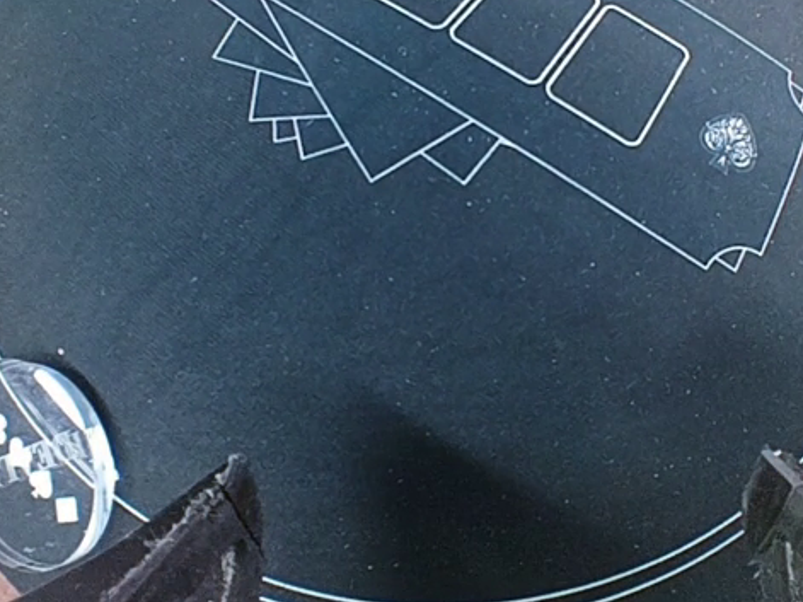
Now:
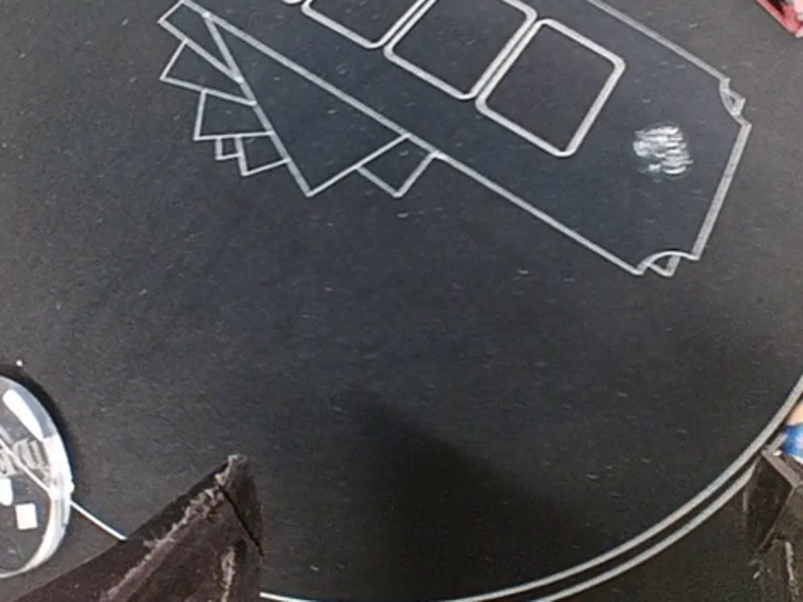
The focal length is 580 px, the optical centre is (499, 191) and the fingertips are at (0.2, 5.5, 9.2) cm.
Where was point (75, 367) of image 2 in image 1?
[120, 357]
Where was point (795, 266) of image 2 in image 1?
out of view
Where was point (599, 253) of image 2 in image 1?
[667, 246]
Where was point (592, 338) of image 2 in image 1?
[659, 334]
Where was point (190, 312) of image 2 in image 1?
[243, 302]
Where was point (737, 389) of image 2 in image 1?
[801, 388]
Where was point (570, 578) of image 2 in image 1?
[618, 582]
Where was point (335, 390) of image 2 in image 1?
[396, 384]
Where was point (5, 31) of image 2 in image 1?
[47, 8]
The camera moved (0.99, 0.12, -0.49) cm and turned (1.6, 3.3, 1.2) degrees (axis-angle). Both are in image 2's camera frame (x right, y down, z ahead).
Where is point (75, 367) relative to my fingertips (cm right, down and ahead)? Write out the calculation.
Match in image 1: (120, 357)
Lens distortion: too large to triangulate
Estimated depth ≈ 12.7 cm
Right of the camera ≈ -11.9 cm
Down from the camera ≈ 4.9 cm
Offset = (right, down, depth) - fingertips = (-11.9, 4.9, 12.7) - (0.2, 5.5, 9.2) = (-12.1, -0.6, 3.5) cm
Between the fingers? no
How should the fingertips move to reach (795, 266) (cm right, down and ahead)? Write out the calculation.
Match in image 1: out of view, so can't triangulate
Estimated depth ≈ 17.5 cm
Right of the camera ≈ 9.9 cm
Down from the camera ≈ 2.5 cm
Offset = (right, down, depth) - fingertips = (9.9, 2.5, 17.5) - (0.2, 5.5, 9.2) = (9.7, -3.0, 8.3) cm
Between the fingers? no
